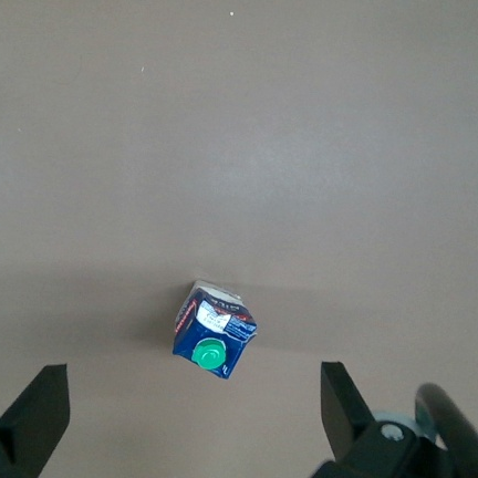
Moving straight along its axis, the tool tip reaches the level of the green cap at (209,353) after 0.263 m.
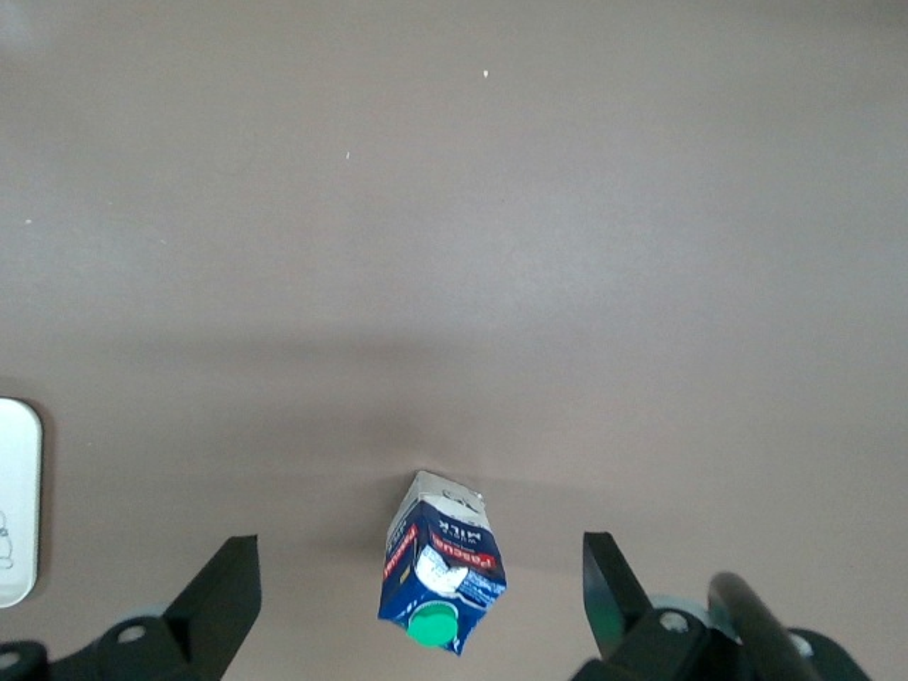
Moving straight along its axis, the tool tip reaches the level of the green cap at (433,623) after 0.189 m.
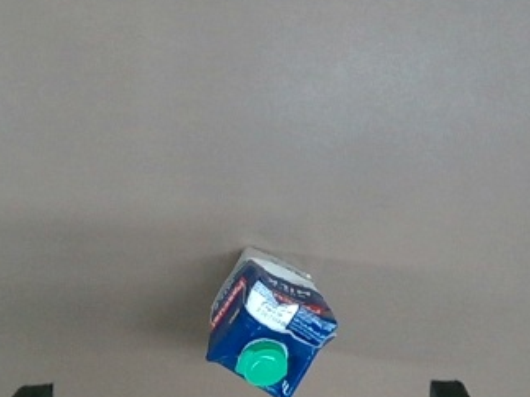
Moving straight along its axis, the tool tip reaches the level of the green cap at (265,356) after 0.247 m.
